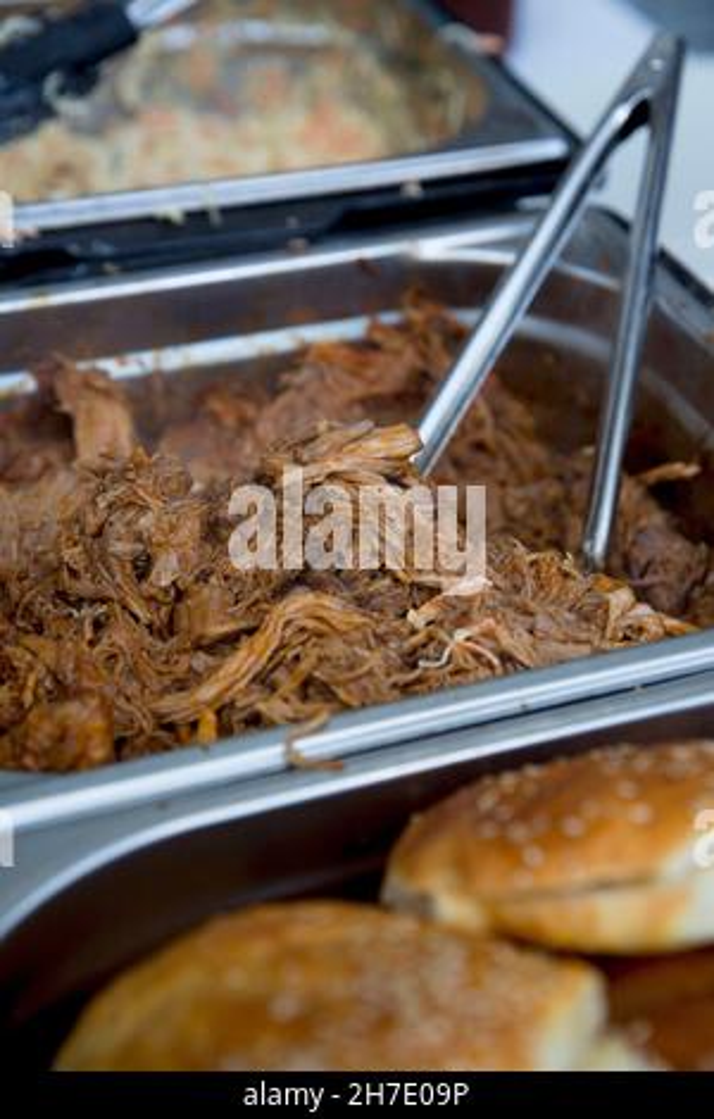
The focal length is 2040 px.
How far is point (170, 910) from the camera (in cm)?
50.5
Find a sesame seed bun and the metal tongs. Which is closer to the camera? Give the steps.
Sesame seed bun: pixel (339, 998), depth ≈ 44.8 cm
Metal tongs: pixel (536, 265), depth ≈ 64.7 cm
Comparison: 44.8 < 64.7
Answer: sesame seed bun
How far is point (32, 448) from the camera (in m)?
0.713
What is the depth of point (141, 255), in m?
0.737
